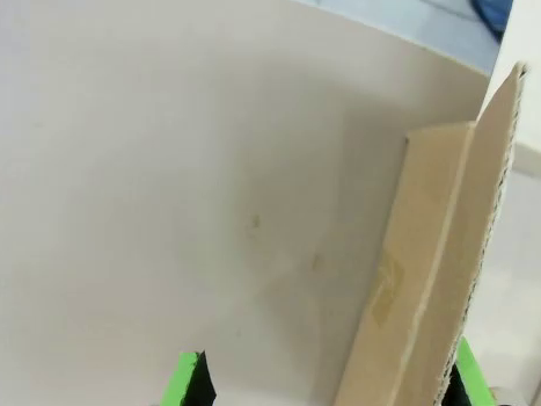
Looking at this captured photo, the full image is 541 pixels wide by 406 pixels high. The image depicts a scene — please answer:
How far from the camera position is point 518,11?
19.5 cm

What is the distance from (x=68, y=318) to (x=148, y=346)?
0.073 m

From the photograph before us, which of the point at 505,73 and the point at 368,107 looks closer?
the point at 505,73

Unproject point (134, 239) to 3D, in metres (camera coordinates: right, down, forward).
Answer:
(-0.105, 0.027, 0.312)

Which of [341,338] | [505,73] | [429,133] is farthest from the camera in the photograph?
[341,338]

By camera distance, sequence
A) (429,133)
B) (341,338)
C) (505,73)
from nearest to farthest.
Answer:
(505,73) → (429,133) → (341,338)

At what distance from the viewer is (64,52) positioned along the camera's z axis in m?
0.293

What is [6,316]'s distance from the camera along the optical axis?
312 mm

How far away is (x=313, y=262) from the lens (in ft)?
1.054

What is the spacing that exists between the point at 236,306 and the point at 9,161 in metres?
0.223

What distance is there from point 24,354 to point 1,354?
2.8 cm

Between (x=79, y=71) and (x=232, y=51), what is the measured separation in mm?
121

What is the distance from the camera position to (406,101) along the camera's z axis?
1.022ft

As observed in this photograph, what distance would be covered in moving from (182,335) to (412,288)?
0.610 ft

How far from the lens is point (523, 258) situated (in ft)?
1.085

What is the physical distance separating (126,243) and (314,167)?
0.155m

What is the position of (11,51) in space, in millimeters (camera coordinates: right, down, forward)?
(-217, -129, 290)

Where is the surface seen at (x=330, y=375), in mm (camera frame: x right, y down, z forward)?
(51, 146, 334)

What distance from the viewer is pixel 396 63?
12.12 inches

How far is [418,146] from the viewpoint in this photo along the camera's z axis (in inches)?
11.46

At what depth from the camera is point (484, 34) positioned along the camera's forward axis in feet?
4.016

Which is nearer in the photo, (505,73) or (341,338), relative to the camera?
(505,73)

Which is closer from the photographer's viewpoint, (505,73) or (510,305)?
(505,73)
